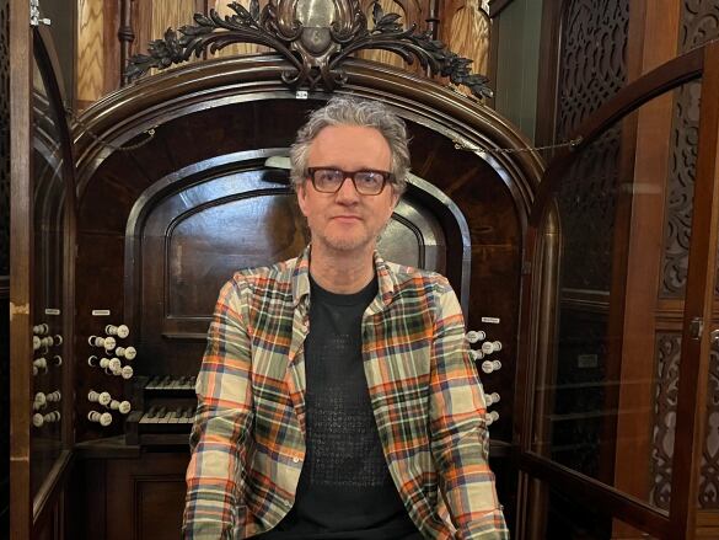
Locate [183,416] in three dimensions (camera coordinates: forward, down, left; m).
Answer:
(2.02, 0.56, 0.68)

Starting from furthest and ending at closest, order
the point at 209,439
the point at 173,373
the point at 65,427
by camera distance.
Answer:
the point at 173,373 → the point at 65,427 → the point at 209,439

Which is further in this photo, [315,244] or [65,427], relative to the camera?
[65,427]

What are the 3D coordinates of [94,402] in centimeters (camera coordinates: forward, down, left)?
(202, 52, 104)

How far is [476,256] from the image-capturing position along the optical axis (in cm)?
229

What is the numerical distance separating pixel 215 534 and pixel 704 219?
128cm

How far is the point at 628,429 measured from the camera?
5.43ft

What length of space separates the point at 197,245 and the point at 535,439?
1.56 meters

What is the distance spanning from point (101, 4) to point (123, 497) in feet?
6.88

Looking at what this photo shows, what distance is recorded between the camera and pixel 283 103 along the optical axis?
6.56ft

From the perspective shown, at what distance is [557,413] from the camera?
196 centimetres

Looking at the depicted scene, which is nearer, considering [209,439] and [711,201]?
[209,439]

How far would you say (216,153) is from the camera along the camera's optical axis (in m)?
2.11

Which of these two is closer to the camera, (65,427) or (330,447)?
(330,447)

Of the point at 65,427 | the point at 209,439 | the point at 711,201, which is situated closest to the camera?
the point at 209,439

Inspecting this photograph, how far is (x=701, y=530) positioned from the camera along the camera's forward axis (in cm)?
188

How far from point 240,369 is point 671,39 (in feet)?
5.29

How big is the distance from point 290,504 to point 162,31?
2.15 meters

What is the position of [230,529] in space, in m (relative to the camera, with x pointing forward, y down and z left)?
(1.05, 0.52, 0.26)

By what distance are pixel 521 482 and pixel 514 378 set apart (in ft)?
1.31

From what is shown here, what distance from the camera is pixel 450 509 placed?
115 centimetres

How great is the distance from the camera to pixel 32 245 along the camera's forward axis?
113 cm

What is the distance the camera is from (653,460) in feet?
5.20
